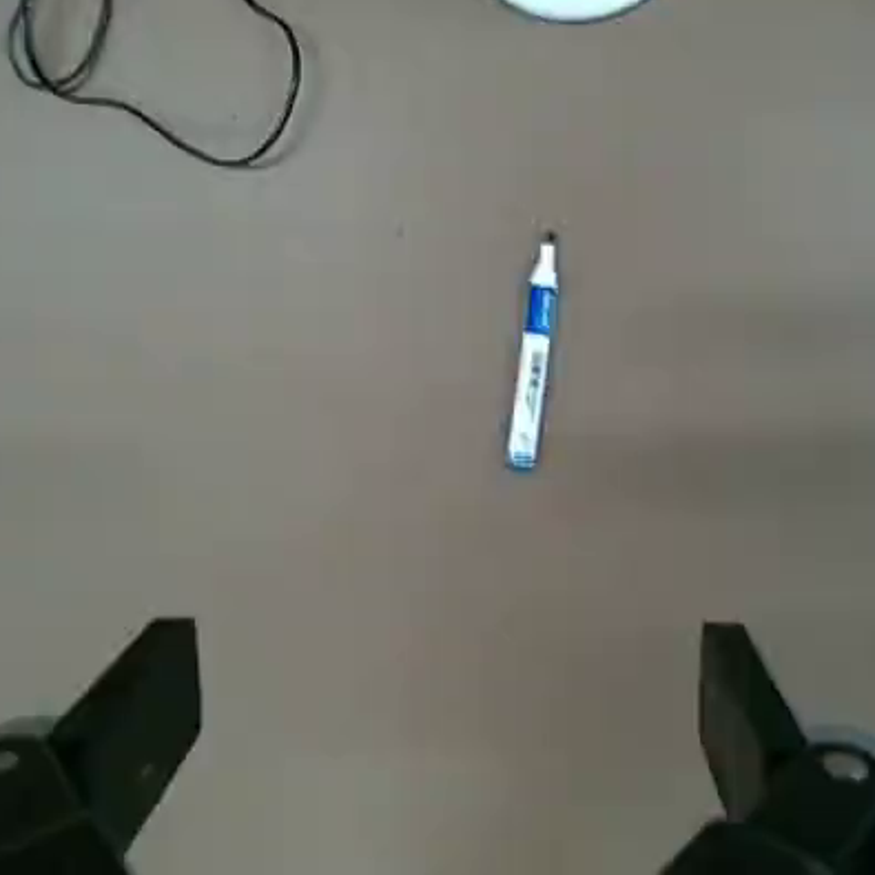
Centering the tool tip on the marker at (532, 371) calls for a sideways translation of 2.1 cm to the right.
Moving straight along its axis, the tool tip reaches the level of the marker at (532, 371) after 33.9 cm.
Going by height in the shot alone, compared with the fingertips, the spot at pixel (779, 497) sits higher.
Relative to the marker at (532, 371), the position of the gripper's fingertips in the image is lower.
